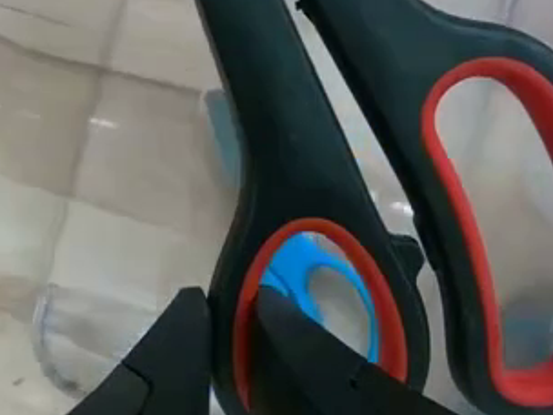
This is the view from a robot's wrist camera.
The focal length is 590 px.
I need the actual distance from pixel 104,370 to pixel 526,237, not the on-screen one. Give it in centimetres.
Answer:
17.1 cm
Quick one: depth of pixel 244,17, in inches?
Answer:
3.7 in
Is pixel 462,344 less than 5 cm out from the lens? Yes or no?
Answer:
no
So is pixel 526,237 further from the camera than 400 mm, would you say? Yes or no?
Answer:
no
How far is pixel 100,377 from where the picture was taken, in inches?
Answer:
9.2 in
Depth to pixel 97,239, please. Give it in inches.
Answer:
9.3 in
